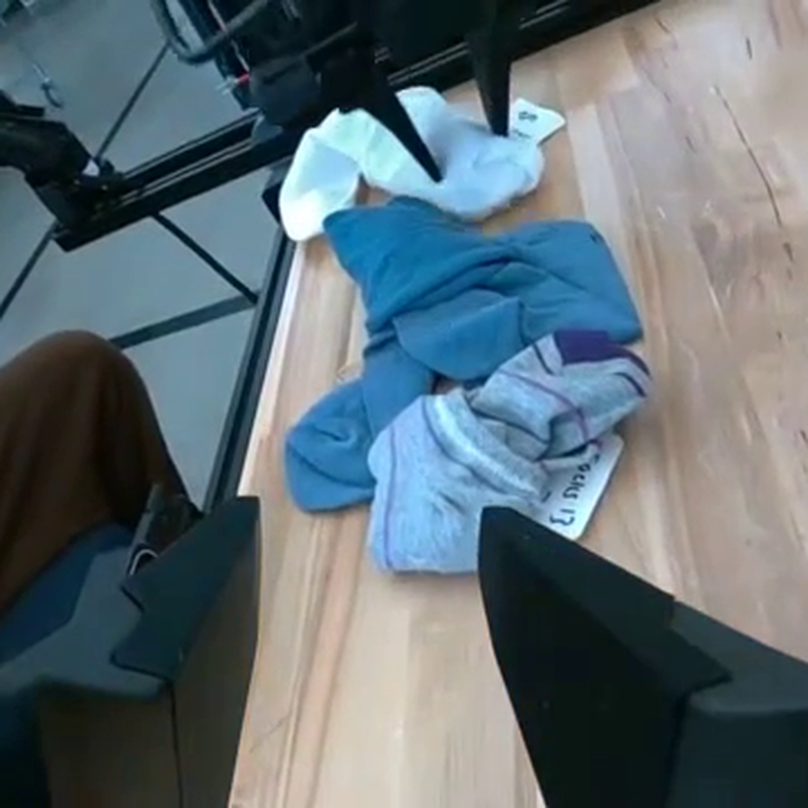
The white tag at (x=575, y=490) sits 19 centimetres from the gripper's fingertips.
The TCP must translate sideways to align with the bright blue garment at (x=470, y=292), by 7 centimetres right.
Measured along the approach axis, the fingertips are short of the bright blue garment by 25 centimetres.
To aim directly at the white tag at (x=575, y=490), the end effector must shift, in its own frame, down.
